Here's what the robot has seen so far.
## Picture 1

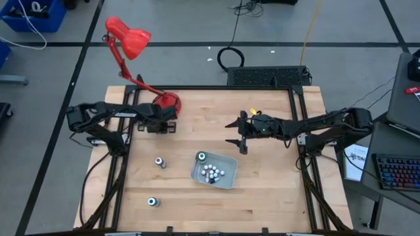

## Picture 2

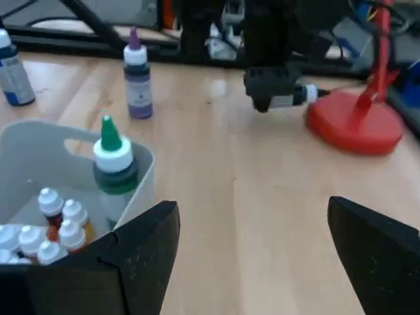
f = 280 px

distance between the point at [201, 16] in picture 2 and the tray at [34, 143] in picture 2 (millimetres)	362
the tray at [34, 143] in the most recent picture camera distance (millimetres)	267
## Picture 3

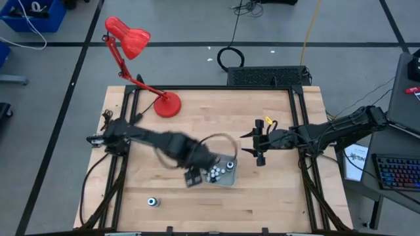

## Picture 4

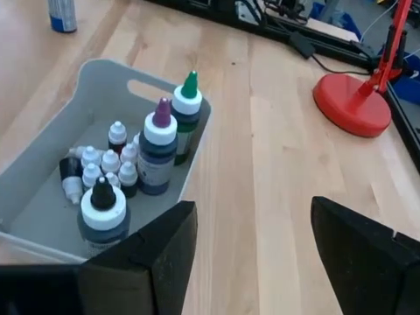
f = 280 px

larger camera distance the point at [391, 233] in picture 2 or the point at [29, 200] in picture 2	point at [29, 200] in picture 2
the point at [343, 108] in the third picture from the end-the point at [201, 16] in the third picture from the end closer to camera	point at [343, 108] in the third picture from the end
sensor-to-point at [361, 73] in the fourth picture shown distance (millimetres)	608
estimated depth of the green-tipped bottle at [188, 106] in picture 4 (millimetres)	267
